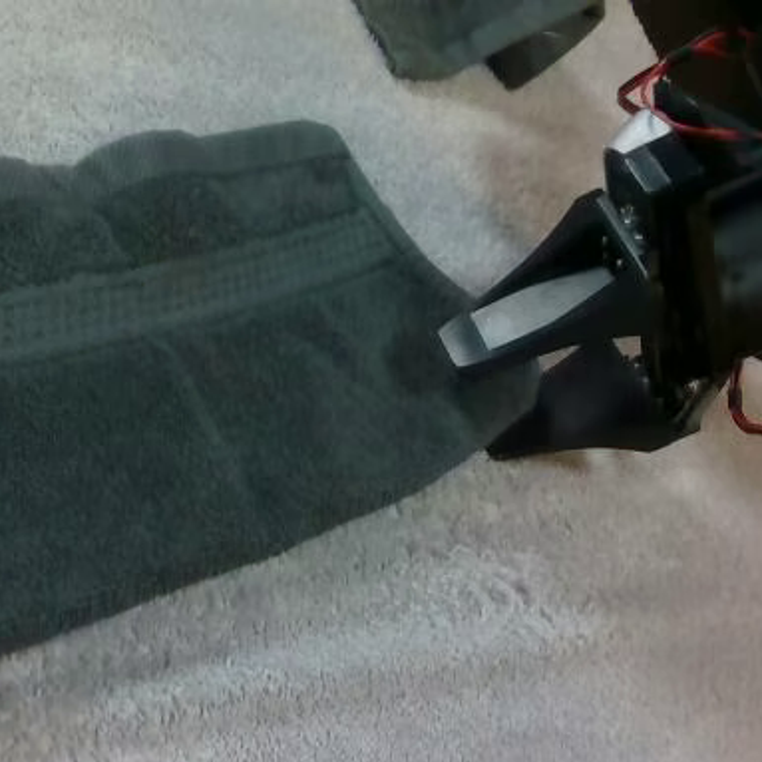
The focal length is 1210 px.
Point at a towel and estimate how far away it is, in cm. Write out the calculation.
Pixel: (52, 396)
Endpoints: (44, 168), (193, 579)
Apparent span = √((193 - 44)² + (579 - 168)²) = 437 px
True span ≈ 13.6 cm
Depth = focal length · true span / apparent span = 1210 · 13.6 / 437 = 37.7 cm
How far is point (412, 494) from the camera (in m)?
0.408
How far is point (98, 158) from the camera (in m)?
0.389
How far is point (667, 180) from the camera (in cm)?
35.2
